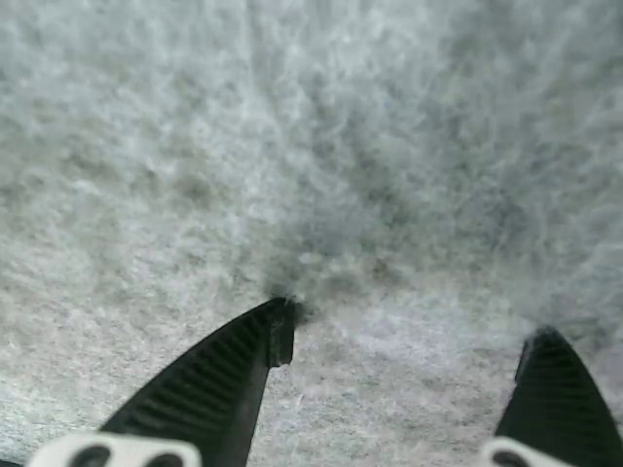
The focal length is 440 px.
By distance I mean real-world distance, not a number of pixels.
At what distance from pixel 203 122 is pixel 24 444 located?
233mm

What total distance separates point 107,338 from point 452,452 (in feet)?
0.42

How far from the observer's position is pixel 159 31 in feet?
0.21

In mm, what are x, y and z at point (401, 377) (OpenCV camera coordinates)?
(24, 42, 129)

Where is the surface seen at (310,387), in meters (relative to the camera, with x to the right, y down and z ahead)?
(-0.003, 0.049, 0.140)

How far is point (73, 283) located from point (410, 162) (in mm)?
91

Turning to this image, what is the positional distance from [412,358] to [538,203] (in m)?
0.06

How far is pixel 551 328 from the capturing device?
104mm

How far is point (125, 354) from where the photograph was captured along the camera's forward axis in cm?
13.8

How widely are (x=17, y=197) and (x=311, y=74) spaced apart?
7.1cm

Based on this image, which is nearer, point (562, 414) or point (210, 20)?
point (210, 20)

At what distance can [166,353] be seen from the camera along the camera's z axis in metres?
0.14

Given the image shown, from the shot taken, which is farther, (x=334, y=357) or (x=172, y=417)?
(x=334, y=357)

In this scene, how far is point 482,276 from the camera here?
9.4 centimetres

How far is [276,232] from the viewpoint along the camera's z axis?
0.09 meters

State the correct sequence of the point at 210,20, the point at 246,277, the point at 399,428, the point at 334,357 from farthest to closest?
1. the point at 399,428
2. the point at 334,357
3. the point at 246,277
4. the point at 210,20

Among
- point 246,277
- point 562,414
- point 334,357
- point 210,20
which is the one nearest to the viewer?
point 210,20

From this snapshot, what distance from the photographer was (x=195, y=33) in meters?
0.06

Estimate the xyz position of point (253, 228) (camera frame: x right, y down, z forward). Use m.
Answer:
(-0.014, -0.001, 0.092)

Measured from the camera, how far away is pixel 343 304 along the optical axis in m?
0.11

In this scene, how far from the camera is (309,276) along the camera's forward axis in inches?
3.98

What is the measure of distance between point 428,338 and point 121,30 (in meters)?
0.09

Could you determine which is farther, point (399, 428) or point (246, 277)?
point (399, 428)
